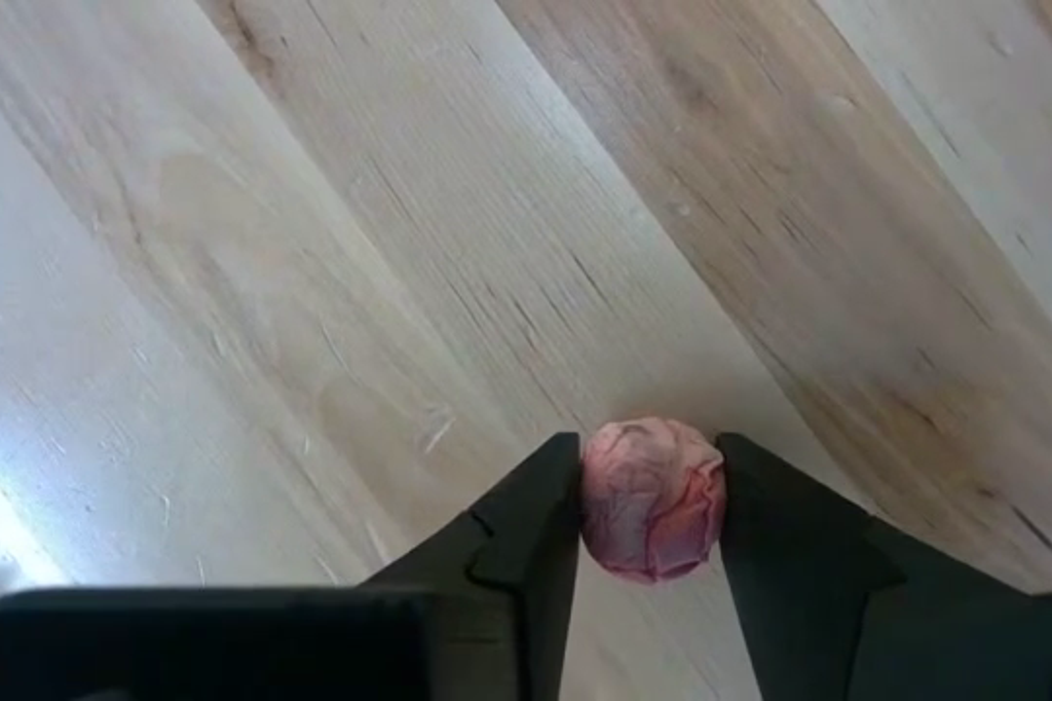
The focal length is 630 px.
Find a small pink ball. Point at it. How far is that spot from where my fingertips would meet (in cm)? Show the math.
Where the fingertips would meet: at (659, 466), depth ≈ 11.0 cm
Small pink ball: at (651, 499), depth ≈ 9.1 cm
Forward = object depth - fingertip depth = 9.1 - 11.0 = -1.9 cm
Right of the fingertips ≈ -0.3 cm
Down from the fingertips ≈ 0.2 cm
Total distance = sqrt(forward^2 + right^2 + down^2) = sqrt((-1.9)^2 + (-0.3)^2 + 0.2^2) = 1.9 cm
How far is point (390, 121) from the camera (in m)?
0.111
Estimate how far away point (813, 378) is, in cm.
10.8
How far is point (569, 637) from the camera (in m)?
0.114
